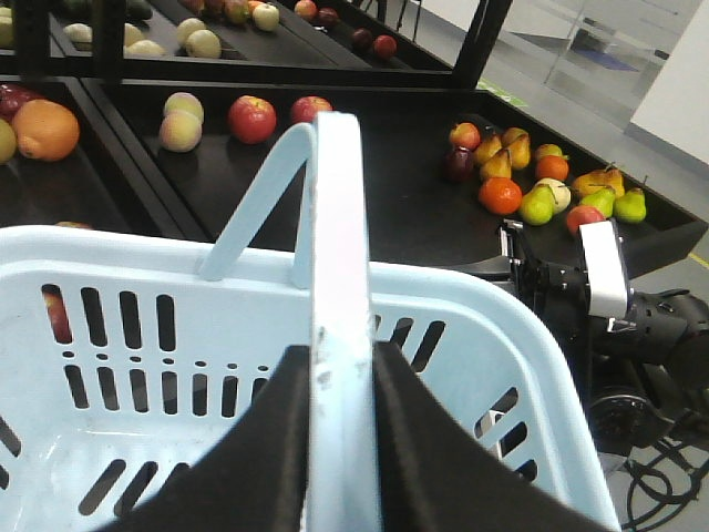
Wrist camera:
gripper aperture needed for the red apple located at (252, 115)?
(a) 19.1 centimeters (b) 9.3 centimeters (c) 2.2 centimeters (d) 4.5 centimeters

b

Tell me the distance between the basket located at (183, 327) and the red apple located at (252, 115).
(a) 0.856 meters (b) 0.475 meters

a

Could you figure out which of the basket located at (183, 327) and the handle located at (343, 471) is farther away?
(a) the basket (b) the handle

a

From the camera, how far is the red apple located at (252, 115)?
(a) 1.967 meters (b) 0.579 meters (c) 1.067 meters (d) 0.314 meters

c

